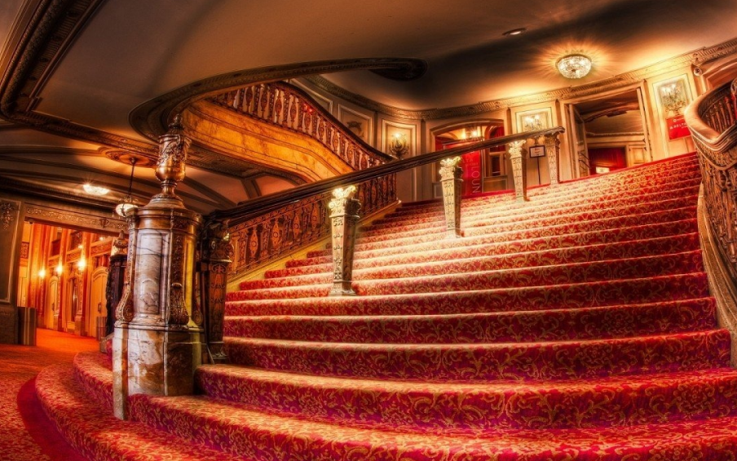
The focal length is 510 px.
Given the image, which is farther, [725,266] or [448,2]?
[448,2]

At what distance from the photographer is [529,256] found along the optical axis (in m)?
3.88

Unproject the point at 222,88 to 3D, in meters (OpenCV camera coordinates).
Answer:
(-1.78, -1.76, 6.68)

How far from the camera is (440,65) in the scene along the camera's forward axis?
11013 millimetres

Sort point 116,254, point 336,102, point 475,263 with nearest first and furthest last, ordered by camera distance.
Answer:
point 475,263
point 116,254
point 336,102

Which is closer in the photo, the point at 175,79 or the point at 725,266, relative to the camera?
the point at 725,266

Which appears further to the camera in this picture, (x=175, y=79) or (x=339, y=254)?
(x=175, y=79)

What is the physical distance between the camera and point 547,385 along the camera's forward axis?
1.95 meters

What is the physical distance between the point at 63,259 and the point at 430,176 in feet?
38.8

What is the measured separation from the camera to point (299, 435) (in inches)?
75.5

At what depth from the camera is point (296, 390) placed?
2.36 metres

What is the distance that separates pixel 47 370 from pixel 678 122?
1092 cm

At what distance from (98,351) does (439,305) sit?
427cm

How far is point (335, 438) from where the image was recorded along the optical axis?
185 centimetres

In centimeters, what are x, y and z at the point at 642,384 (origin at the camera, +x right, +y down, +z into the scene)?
(105, 59, 183)

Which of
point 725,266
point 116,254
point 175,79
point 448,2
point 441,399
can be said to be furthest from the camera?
point 448,2

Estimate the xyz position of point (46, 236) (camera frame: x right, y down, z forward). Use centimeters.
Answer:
(-1031, 23, 1779)

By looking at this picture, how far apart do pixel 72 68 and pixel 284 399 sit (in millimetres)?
5004

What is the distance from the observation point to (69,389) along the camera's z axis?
3.85 m

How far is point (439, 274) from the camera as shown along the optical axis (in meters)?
4.27

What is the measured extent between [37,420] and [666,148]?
10.8 m

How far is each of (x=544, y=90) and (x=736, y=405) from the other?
36.0ft

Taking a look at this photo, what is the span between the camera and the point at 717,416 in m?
1.81
